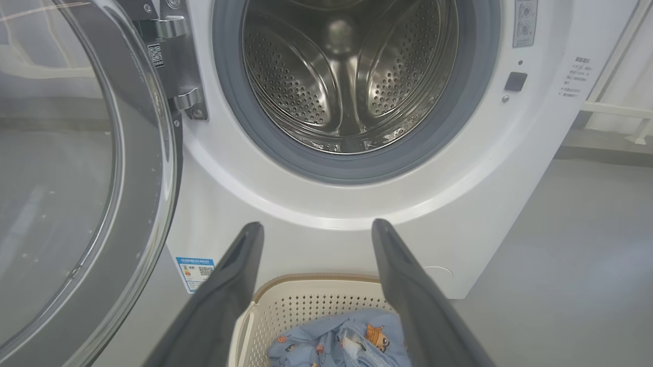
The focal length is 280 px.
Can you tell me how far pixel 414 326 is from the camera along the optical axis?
0.074m

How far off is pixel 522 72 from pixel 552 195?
35.27 inches

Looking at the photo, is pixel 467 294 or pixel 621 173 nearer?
pixel 467 294

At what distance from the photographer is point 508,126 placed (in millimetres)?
366

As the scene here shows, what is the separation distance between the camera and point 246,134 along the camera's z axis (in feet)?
1.215

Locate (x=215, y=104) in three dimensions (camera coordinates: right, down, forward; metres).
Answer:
(-0.138, -0.097, 0.342)

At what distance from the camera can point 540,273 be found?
67.7 centimetres

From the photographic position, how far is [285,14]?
562mm

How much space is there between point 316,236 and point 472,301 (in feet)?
1.306

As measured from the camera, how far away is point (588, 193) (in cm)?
102.0

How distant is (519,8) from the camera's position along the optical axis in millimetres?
289

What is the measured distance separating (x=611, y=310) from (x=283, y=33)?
0.950 meters

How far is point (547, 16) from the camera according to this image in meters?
0.292

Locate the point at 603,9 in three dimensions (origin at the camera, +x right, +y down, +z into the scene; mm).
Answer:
(293, -184, 275)

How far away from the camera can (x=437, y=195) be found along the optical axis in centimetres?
42.8

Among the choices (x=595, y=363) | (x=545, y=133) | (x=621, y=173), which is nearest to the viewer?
(x=545, y=133)

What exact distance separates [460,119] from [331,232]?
0.820 ft

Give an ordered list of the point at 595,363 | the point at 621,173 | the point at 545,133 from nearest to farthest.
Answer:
the point at 545,133, the point at 595,363, the point at 621,173

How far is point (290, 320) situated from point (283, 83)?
1.636ft

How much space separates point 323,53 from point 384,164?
356mm

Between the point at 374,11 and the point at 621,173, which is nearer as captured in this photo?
the point at 374,11

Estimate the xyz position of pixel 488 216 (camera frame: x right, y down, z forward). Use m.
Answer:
(0.257, 0.053, 0.440)

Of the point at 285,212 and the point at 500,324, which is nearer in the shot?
the point at 285,212
